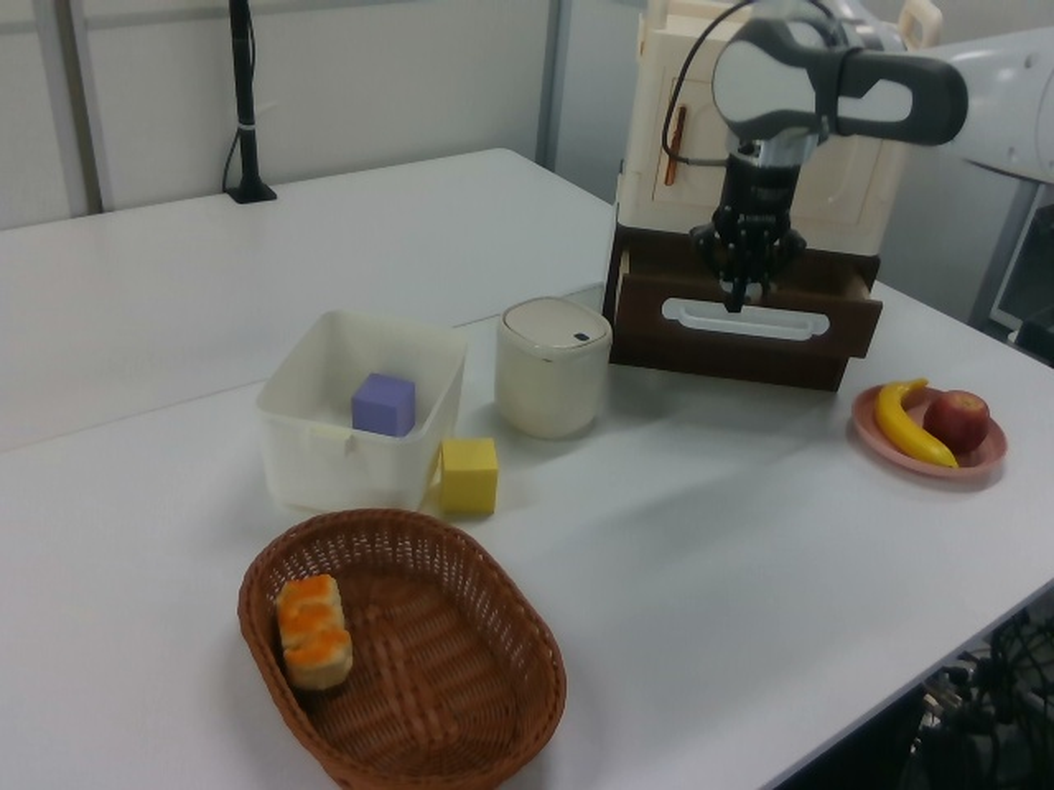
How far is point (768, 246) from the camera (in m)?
1.078
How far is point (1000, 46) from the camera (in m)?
0.708
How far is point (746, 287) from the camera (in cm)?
111.5
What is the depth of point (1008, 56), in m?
0.699
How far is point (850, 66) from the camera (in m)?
0.772
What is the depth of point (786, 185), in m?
1.024
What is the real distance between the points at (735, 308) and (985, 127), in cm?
43.3
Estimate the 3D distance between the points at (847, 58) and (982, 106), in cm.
11.5
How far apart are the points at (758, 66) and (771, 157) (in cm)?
16.8
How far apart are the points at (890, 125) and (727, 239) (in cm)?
32.9
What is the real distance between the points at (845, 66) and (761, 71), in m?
0.082
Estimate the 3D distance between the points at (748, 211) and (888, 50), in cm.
21.3
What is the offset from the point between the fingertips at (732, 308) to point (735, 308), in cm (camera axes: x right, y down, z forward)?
0.1, 0.1, -1.2
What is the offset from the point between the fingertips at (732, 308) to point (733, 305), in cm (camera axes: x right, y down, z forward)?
-0.1, -0.2, -1.5
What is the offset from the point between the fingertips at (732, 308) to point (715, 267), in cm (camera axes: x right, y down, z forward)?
-2.7, -4.1, -4.4
